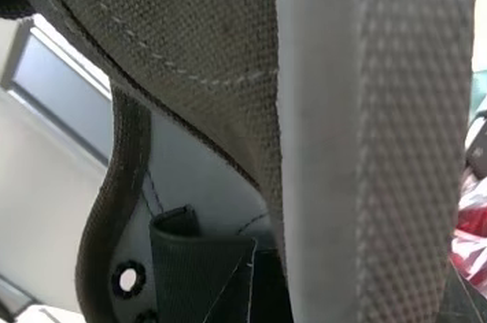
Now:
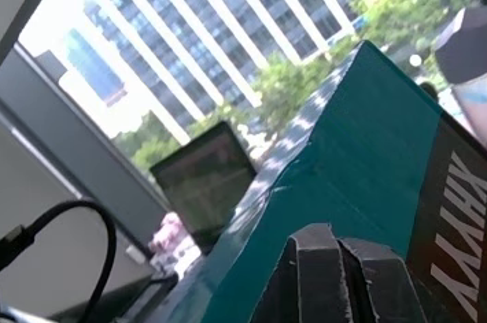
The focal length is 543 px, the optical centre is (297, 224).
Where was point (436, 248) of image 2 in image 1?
out of view
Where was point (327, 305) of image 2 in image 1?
on the gripper
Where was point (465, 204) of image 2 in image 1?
out of view
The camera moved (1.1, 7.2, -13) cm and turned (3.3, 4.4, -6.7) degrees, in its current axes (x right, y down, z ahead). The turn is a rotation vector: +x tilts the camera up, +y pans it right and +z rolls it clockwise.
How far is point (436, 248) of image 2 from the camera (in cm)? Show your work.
Match in image 1: out of view, so can't triangulate
Depth by eye ≈ 18.4 cm
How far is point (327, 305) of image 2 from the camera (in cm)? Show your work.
Match in image 1: it moves with the camera, so can't triangulate
Depth by eye ≈ 7.2 cm
